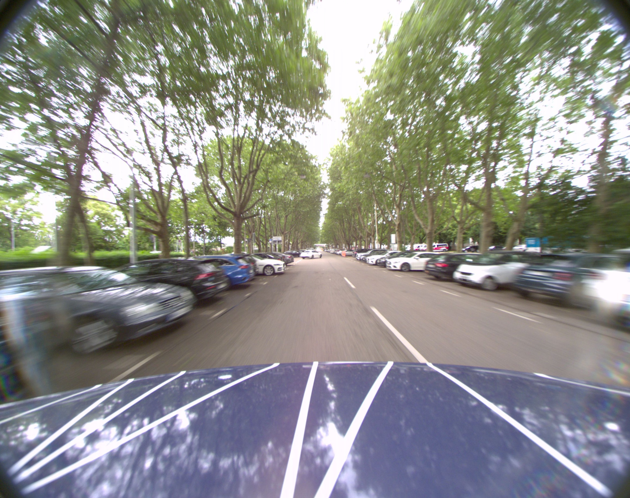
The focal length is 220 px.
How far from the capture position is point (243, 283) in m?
8.76

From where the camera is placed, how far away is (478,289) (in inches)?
327

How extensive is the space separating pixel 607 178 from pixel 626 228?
11.6 ft

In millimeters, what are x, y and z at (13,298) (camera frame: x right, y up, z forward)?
(-5294, -825, 3870)

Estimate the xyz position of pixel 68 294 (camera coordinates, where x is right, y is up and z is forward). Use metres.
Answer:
(-5.30, -0.91, 4.74)

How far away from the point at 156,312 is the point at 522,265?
468 inches

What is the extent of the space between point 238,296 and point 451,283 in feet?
33.0

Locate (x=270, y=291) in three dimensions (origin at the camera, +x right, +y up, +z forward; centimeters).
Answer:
(-189, -165, 913)

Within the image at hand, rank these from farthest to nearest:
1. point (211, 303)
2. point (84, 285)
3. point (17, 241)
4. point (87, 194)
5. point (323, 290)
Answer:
point (17, 241) > point (87, 194) > point (323, 290) > point (211, 303) > point (84, 285)

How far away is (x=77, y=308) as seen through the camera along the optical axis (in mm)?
3613

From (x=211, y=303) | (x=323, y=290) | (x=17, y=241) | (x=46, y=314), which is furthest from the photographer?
(x=17, y=241)

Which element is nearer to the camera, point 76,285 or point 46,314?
point 46,314

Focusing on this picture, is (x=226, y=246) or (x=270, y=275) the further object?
(x=226, y=246)

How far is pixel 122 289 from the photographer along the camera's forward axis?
489cm

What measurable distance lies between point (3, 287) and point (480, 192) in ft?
137

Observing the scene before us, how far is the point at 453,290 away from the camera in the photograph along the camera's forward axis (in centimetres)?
925

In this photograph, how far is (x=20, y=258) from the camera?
461 inches

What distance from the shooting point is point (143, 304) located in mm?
4074

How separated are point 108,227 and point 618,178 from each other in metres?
65.3

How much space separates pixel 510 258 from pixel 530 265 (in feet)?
3.56

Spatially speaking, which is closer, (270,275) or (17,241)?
(270,275)

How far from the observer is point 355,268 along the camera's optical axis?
18432mm

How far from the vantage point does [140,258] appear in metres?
19.5
